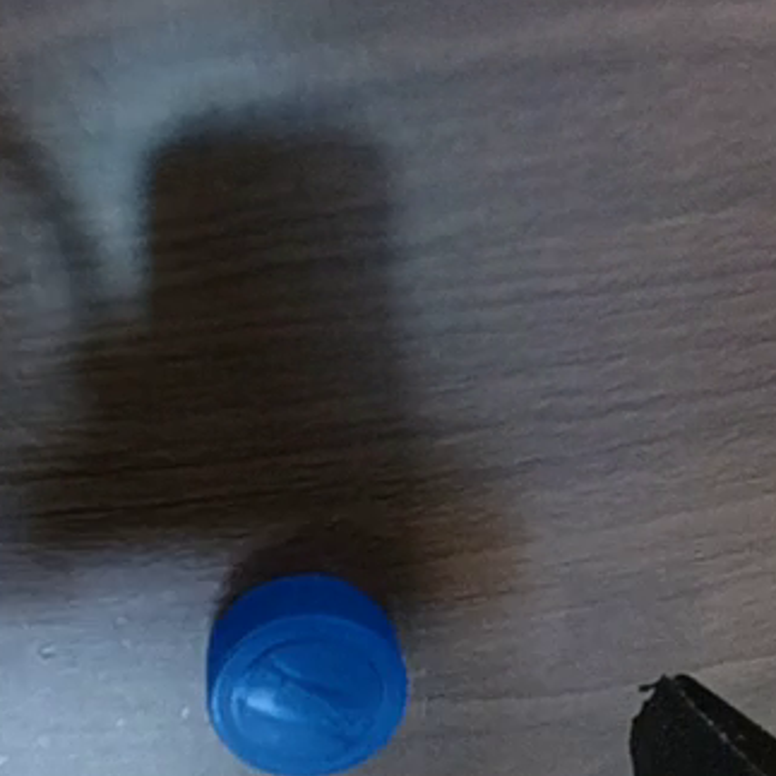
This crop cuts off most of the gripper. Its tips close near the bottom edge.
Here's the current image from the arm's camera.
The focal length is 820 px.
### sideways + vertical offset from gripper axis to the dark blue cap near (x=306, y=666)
Right 1mm / up 3mm.

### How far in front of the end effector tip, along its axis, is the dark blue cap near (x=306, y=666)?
10mm.

